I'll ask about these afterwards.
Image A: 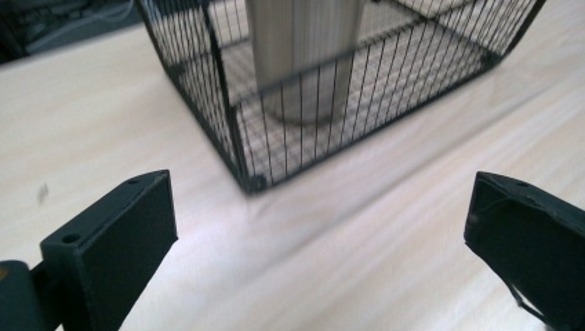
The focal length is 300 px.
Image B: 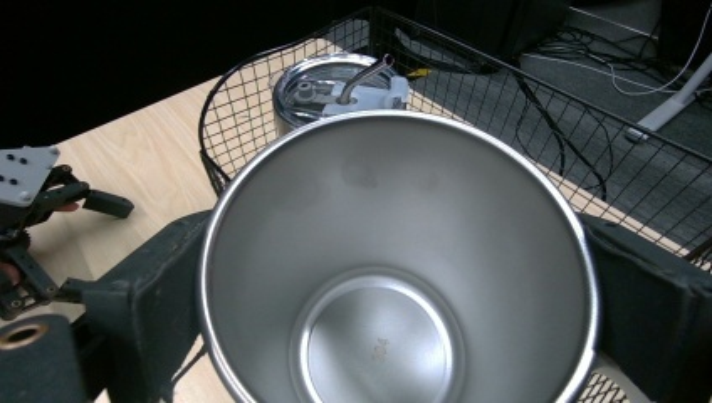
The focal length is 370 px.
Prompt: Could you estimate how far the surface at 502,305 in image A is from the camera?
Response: 190 millimetres

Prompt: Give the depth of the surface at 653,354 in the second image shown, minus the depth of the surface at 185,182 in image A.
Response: -190 millimetres

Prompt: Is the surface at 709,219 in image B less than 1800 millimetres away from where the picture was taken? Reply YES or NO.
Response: YES

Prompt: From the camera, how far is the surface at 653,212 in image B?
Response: 1191 millimetres

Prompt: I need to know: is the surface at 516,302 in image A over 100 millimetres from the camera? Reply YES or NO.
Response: YES

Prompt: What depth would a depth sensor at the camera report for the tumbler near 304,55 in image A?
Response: 233 millimetres

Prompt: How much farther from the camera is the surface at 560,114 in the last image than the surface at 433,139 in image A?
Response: 1224 millimetres

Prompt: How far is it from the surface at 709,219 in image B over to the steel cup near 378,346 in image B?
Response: 1564 millimetres

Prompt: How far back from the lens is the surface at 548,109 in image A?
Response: 292 millimetres

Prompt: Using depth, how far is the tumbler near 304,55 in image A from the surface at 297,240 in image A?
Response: 141 millimetres

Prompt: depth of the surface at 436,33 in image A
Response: 369 millimetres

